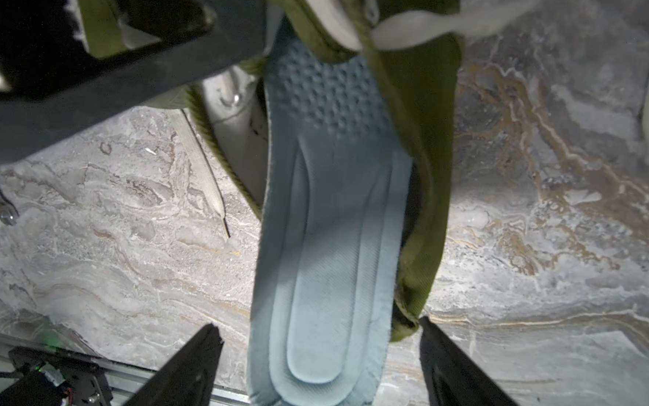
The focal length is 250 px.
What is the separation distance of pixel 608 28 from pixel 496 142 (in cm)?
6.3

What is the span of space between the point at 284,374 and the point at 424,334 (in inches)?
2.29

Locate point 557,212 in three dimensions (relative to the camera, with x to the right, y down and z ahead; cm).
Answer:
(13.5, 0.5, 14.5)

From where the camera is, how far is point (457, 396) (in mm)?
73

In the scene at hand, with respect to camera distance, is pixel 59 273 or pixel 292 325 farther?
pixel 59 273

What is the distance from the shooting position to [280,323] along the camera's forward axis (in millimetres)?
101

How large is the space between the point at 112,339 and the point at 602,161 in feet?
1.563

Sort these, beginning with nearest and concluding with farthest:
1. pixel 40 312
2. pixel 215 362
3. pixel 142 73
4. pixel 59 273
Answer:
pixel 142 73
pixel 215 362
pixel 59 273
pixel 40 312

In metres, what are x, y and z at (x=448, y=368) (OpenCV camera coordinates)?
(0.038, 0.047, 0.077)

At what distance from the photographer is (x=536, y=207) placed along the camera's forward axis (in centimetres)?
14.7

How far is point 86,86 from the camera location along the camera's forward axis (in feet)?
0.203

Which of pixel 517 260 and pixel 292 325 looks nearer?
pixel 292 325

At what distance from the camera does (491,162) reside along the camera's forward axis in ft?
0.481

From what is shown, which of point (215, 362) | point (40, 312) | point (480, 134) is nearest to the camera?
point (215, 362)

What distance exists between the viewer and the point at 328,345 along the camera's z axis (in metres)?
0.102

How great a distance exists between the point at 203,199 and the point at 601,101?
262mm

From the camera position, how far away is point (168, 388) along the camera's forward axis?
0.066 metres

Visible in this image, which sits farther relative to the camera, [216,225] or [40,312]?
[40,312]

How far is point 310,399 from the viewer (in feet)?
0.337

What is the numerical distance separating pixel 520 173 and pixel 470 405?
0.126 meters

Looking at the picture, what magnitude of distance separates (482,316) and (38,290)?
506mm

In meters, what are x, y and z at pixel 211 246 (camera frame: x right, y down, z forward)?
(-0.102, 0.036, 0.221)

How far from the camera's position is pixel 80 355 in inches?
13.11
